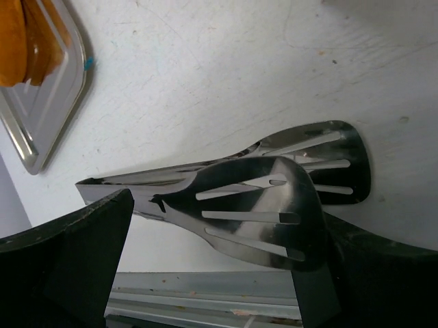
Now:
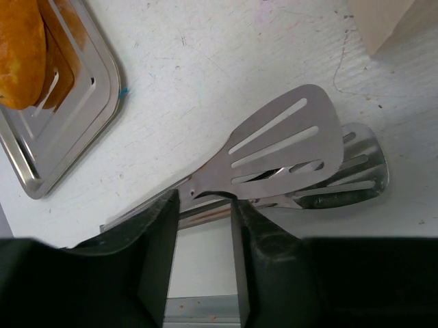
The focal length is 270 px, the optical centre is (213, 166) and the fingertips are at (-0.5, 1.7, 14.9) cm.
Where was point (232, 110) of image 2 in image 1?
[186, 75]
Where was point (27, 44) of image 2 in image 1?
[3, 17]
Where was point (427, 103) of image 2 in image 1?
[387, 54]
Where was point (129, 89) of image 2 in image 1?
[95, 60]
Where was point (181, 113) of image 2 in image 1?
[141, 83]
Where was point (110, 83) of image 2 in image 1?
[76, 53]
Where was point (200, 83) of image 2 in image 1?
[156, 48]
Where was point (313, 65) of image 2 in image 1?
[262, 17]
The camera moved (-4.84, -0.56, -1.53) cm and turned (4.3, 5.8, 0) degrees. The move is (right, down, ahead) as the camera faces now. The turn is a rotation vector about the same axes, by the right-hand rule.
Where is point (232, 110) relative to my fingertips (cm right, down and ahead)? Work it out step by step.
Match in image 1: (186, 75)
Lens distortion: small
Corrected for the turn = (186, 75) rotated by (-4.3, -5.8, 0) degrees = (159, 96)
Shift in x = 159 - 232 = -73 px
Pixels from centre = 159 - 213 = -54 px
Depth = (focal length * move right - pixels from centre * move ahead) / shift = (270 * (-4.84) - (-54) * (-1.53)) / (-73) = (-1306.8 - 82.62) / (-73) = -1389.42 / (-73) = 19.0 cm
Right of the camera = (x - centre x) * depth / focal length = (232 - 213) * 19.0 / 270 = 1.3 cm
Down from the camera = (y - centre y) * depth / focal length = (110 - 166) * 19.0 / 270 = -3.9 cm
From the fingertips = (right, down, depth) - fingertips = (1.3, -3.9, 19.0) - (-0.5, 1.7, 14.9) = (1.8, -5.6, 4.1) cm
Between the fingers? no
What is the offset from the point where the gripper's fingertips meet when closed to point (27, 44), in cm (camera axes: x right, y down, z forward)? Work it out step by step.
Match in image 1: (3, 17)
Lens distortion: small
Corrected for the turn = (3, 17) rotated by (-4.3, -5.8, 0) degrees = (-35, 31)
Shift in x = -35 - 27 = -62 px
Pixels from centre = -35 - 213 = -248 px
Depth = (focal length * move right - pixels from centre * move ahead) / shift = (270 * (-4.84) - (-248) * (-1.53)) / (-62) = (-1306.8 - 379.44) / (-62) = -1686.24 / (-62) = 27.2 cm
Right of the camera ≈ -19.1 cm
Down from the camera ≈ -12.6 cm
From the fingertips = (right, down, depth) - fingertips = (-19.1, -12.6, 27.2) - (-0.5, 1.7, 14.9) = (-18.6, -14.3, 12.3) cm
Between the fingers? no
